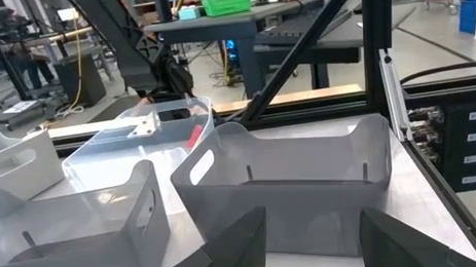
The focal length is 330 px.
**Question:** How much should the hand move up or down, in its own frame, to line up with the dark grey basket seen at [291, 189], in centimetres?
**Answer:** 6.0 centimetres down

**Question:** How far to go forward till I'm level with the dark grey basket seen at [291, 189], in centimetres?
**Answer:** 15.6 centimetres

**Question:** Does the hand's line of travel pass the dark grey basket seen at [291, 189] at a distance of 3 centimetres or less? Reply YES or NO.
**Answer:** NO

